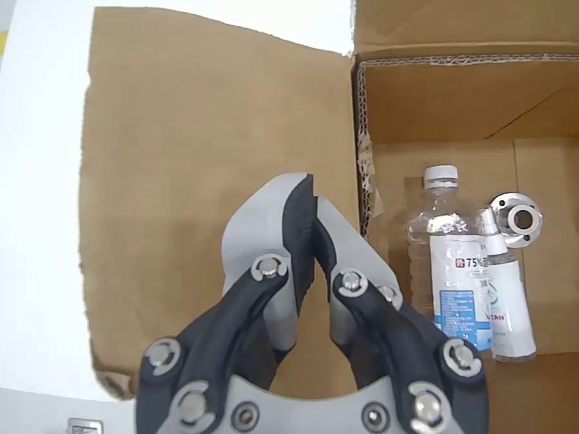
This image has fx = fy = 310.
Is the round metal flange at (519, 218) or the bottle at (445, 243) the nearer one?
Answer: The bottle.
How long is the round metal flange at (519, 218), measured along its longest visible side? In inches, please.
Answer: 2.2 inches.
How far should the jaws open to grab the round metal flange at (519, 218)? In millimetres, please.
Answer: 39 millimetres.
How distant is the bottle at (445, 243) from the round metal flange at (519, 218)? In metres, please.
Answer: 0.106 metres.
